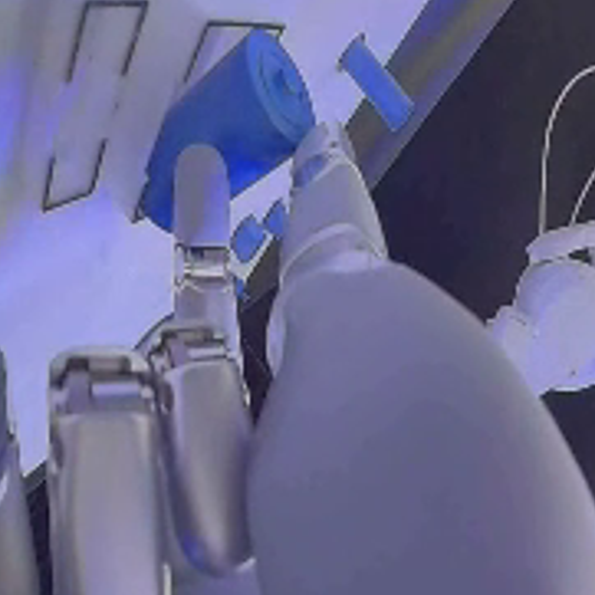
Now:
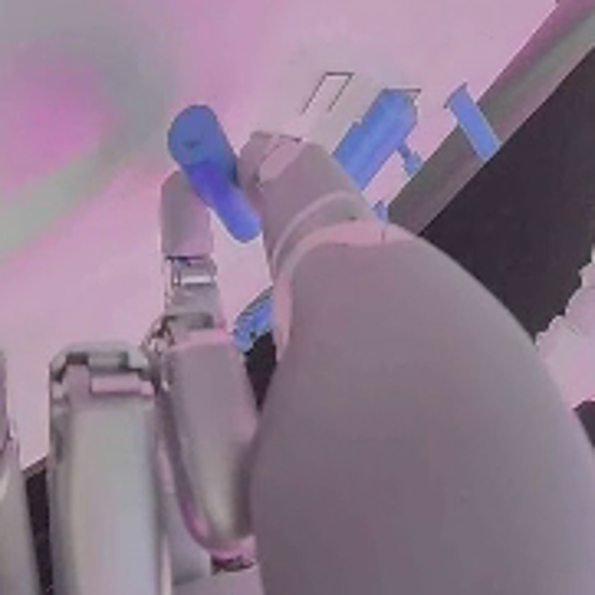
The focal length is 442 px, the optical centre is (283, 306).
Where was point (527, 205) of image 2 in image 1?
[458, 178]
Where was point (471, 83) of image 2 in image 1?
[371, 37]
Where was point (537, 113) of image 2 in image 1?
[460, 78]
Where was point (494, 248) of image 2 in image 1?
[427, 228]
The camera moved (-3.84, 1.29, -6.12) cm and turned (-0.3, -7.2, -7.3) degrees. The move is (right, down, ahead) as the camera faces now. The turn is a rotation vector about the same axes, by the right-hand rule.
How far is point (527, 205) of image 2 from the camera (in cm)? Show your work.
In image 1: (458, 178)
Lens distortion: too large to triangulate
Estimated depth: about 68.5 cm
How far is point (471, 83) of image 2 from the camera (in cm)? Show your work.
In image 1: (371, 37)
Lens distortion: too large to triangulate
Estimated depth: about 29.1 cm
